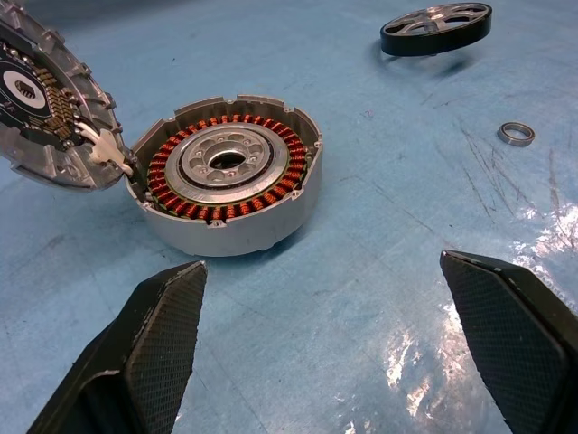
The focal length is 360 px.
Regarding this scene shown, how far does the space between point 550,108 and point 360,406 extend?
230 millimetres

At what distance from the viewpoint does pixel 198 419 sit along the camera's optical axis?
124 millimetres

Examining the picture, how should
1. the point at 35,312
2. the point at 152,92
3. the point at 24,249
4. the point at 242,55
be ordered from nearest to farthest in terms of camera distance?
the point at 35,312
the point at 24,249
the point at 152,92
the point at 242,55

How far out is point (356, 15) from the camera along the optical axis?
32.4cm

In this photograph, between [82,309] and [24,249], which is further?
[24,249]

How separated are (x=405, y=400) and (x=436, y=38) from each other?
0.244 meters

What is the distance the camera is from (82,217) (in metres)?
0.184

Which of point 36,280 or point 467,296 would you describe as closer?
point 467,296

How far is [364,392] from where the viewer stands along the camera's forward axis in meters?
0.128

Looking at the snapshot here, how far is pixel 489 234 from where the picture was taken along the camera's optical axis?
0.171m

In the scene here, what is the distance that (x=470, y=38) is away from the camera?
0.258 meters

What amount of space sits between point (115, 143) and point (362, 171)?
0.125 m

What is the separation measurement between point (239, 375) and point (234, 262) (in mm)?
50

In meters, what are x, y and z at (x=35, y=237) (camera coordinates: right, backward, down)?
(-0.127, -0.176, 0.009)

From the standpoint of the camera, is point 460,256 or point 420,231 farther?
point 420,231

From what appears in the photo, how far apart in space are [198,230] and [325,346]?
0.225ft

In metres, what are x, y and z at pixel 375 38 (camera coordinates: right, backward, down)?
(0.072, -0.297, -0.152)

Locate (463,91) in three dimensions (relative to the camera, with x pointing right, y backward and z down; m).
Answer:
(0.122, -0.248, -0.089)

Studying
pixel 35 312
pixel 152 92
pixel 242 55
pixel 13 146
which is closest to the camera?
pixel 13 146

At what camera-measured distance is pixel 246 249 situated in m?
0.156

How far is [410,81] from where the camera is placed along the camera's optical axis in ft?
0.840

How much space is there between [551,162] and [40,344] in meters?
0.270

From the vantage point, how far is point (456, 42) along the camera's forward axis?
0.847 ft
